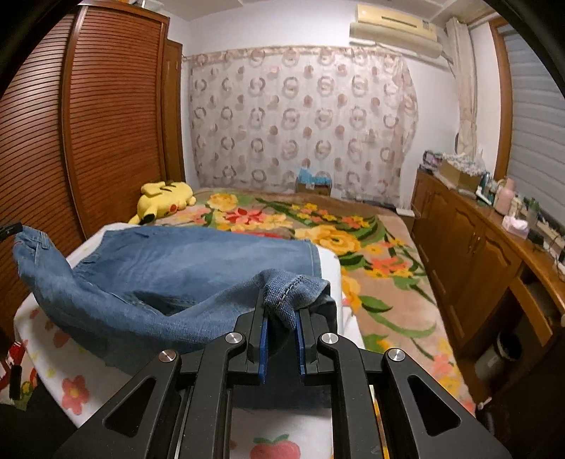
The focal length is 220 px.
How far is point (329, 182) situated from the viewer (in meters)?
1.952

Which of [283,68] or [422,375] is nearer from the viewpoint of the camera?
[422,375]

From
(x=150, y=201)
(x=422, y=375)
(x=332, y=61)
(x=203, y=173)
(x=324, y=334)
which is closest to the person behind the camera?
(x=422, y=375)

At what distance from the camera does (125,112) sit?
90.3 cm

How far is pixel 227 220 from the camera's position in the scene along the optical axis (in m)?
1.186

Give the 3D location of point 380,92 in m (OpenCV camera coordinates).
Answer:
(0.810, -1.259, 1.540)

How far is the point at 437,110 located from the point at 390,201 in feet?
3.381

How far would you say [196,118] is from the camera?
191.3cm

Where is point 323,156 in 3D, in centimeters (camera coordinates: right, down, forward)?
(32.0, -71.2, 187.7)

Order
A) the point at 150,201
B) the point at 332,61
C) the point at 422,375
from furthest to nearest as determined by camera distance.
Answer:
the point at 332,61, the point at 150,201, the point at 422,375

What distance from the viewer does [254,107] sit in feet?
5.895

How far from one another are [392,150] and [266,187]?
121.3cm

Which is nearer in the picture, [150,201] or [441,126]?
[150,201]

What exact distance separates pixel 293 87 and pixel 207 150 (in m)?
1.032

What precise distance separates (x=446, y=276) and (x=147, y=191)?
1.887 metres

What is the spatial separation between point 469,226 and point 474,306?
42.8 centimetres

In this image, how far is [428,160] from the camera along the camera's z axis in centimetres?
155.6

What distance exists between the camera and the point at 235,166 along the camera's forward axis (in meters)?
2.055

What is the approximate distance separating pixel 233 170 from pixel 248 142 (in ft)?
1.008

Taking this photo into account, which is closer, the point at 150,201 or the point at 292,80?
the point at 150,201

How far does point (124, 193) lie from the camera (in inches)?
41.65

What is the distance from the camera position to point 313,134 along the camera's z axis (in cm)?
181.6

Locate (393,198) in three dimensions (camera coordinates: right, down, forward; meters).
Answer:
(0.971, -0.352, 1.890)
